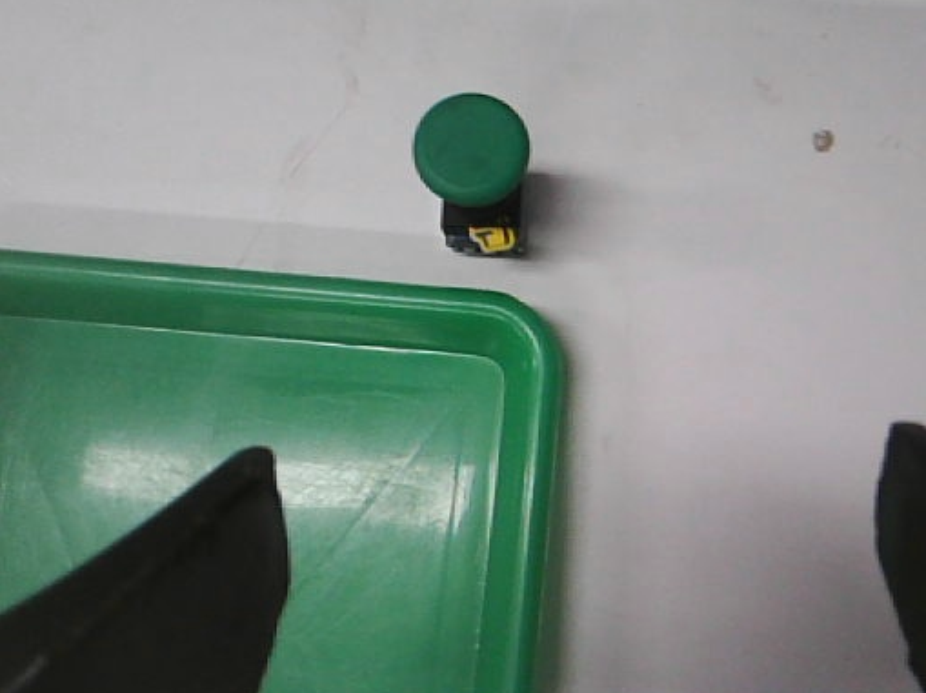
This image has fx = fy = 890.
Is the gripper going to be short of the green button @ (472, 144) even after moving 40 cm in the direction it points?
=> No
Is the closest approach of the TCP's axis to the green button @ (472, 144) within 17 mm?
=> No
